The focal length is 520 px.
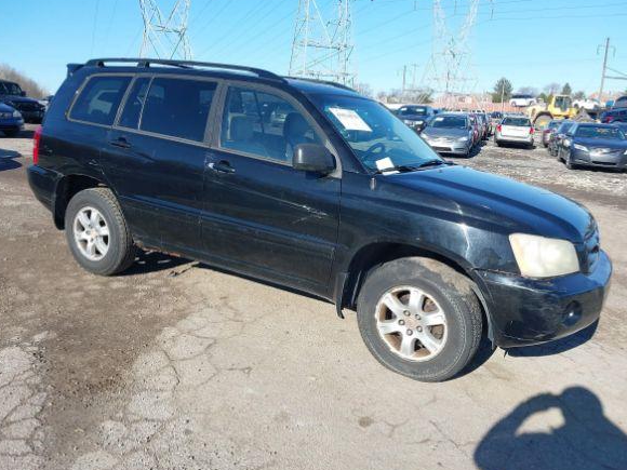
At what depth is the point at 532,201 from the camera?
11.7ft

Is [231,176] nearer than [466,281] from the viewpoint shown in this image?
No

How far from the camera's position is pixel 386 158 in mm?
3874

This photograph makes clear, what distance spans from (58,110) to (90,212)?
1.06m

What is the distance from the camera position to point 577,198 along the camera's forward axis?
11.1m

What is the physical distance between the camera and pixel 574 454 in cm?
274

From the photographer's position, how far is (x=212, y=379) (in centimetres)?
328

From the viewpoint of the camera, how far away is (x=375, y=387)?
3.28m

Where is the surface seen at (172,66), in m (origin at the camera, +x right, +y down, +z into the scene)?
(-1.23, -1.47, 4.59)

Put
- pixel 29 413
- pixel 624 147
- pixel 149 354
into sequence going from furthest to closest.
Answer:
1. pixel 624 147
2. pixel 149 354
3. pixel 29 413

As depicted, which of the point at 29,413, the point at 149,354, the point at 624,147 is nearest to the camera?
the point at 29,413

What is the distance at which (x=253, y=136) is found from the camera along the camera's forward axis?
395cm

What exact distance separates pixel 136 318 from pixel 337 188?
192 centimetres

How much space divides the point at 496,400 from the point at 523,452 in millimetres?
484

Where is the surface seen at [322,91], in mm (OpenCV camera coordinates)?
(73, -1141, 4159)

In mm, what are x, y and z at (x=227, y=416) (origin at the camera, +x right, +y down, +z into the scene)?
(-483, 1020, 2916)

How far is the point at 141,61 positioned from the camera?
480cm

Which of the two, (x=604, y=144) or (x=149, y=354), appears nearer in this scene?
(x=149, y=354)

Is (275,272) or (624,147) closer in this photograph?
(275,272)

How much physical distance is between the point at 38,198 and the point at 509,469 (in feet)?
15.9

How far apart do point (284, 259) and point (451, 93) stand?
171 ft

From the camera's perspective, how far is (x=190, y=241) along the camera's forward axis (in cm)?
428

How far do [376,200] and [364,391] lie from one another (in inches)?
47.9
